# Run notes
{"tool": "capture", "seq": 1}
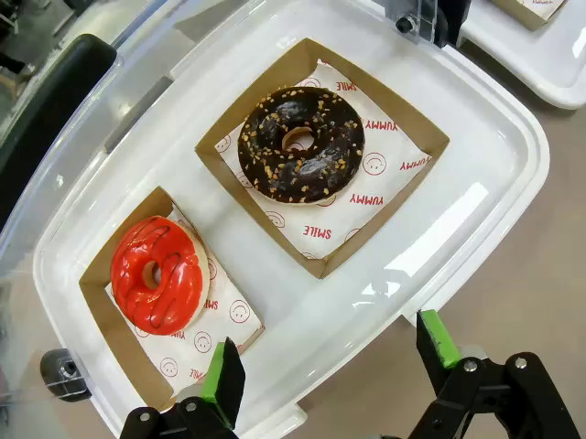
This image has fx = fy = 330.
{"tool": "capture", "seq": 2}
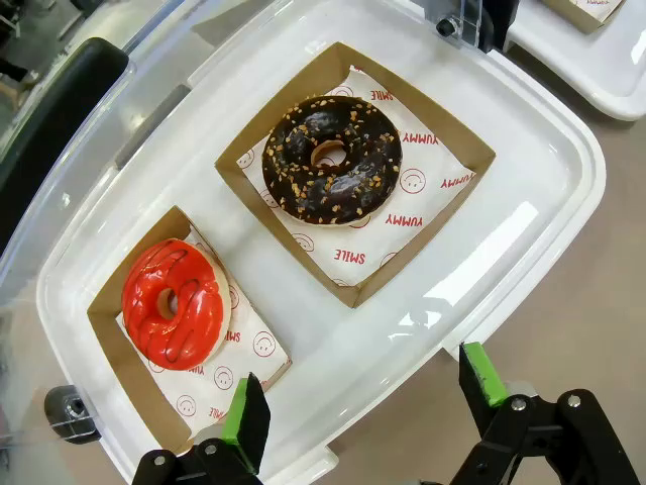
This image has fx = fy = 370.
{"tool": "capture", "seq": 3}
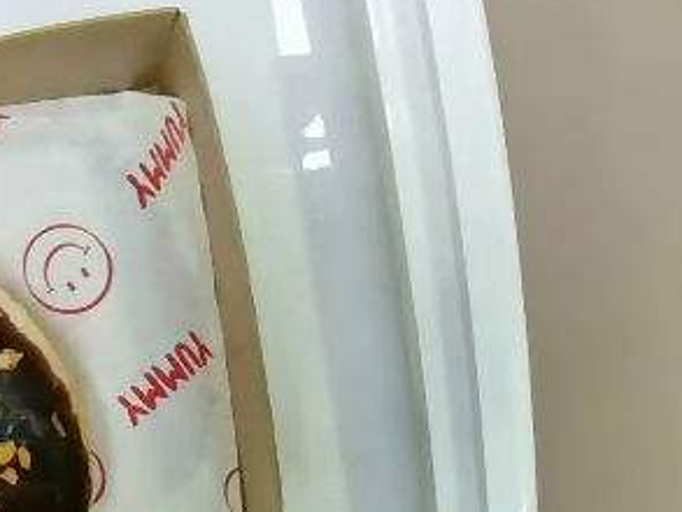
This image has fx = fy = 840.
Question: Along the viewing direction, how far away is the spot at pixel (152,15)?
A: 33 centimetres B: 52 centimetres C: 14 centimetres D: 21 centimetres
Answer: C

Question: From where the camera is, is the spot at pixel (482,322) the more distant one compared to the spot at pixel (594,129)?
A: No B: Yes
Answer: A

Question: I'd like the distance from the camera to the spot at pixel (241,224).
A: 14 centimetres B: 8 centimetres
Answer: A

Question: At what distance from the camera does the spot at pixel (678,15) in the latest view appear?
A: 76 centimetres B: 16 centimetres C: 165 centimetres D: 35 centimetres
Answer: B

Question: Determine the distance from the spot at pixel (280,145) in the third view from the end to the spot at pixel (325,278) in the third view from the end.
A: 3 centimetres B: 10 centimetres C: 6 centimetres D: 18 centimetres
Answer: B

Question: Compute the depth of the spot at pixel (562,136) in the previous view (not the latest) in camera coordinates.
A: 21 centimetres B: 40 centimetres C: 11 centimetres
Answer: A

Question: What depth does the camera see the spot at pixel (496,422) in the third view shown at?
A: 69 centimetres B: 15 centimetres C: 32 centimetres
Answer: B

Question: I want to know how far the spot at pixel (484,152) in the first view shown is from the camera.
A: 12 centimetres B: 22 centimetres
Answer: B

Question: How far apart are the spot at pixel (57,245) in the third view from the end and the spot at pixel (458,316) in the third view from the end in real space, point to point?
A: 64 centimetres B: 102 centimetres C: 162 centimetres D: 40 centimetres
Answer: D

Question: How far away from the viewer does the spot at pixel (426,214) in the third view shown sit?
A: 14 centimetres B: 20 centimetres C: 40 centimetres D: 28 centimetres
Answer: A

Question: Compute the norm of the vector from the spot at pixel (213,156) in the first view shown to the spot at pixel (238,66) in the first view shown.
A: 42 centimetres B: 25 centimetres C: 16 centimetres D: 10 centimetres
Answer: D

